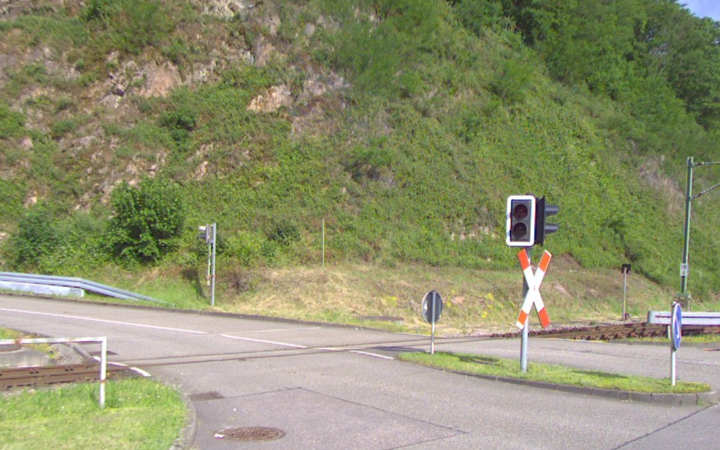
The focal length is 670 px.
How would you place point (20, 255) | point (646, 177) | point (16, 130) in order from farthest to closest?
point (646, 177) → point (16, 130) → point (20, 255)

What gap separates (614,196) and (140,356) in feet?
123

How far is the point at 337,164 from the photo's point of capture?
105ft

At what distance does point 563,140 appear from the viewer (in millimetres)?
44842

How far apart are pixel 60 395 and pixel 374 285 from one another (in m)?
16.5

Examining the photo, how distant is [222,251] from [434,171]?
12741 millimetres

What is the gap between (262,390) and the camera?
946 centimetres

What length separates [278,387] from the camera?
31.3 feet

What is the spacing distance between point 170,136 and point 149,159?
5.77ft

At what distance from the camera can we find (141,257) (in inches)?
1005

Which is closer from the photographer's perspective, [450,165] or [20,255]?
[20,255]

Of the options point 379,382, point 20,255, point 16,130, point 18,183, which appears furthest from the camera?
point 16,130

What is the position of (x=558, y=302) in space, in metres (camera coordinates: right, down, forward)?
(8.43, 3.20, 28.95)

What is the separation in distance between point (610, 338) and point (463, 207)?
16482 mm

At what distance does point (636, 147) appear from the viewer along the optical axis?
49640mm

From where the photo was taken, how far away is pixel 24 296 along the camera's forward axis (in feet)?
79.6

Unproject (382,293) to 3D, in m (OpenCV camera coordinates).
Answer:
(0.79, 2.36, 24.07)

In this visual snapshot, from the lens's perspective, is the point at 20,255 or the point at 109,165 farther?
the point at 109,165

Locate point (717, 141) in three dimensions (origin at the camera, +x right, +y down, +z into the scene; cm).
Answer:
(3172, -706, 6211)

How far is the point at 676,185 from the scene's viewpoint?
5113cm

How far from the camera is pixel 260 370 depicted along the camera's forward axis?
35.6 ft

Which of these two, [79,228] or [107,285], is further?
[79,228]

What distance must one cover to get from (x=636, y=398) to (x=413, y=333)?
10.1 m
